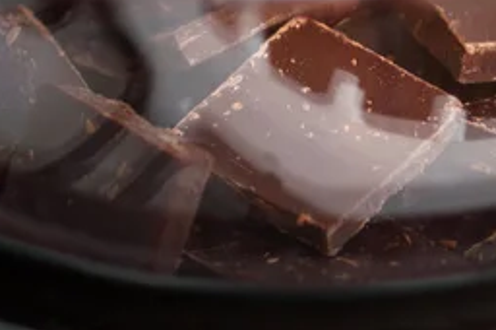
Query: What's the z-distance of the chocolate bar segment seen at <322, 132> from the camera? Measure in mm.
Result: 232
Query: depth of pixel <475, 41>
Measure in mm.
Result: 240
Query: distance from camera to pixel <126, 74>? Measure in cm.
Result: 24.8
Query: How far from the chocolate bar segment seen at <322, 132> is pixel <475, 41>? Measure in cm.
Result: 2.3
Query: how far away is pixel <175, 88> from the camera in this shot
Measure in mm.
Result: 247
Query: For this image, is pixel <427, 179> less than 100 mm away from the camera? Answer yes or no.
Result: no
